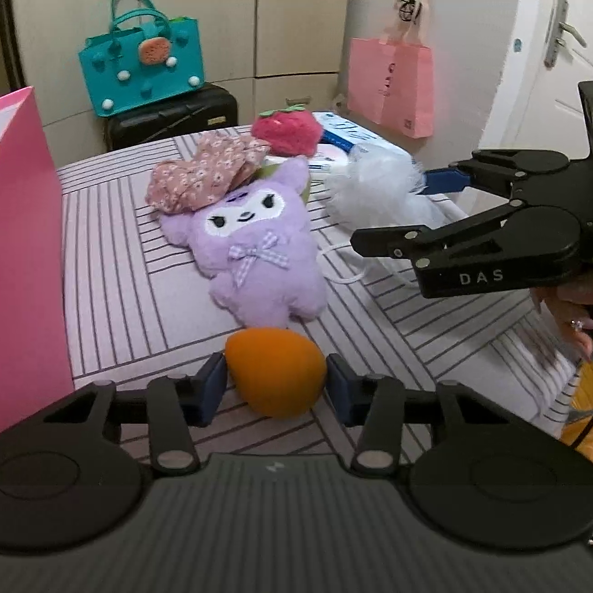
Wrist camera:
**Question:** Tell me the distance from the viewpoint to the smooth orange egg-shaped sponge at x=278, y=369. (Unit: metres) Reply in plain English.
**Answer:** Seen from the camera, the smooth orange egg-shaped sponge at x=278, y=369 lies at a depth of 0.132 meters.

**Question:** Do you know how wide the smooth orange egg-shaped sponge at x=278, y=369 is in metres? Reply in plain English.
**Answer:** Edge to edge, the smooth orange egg-shaped sponge at x=278, y=369 spans 0.040 meters.

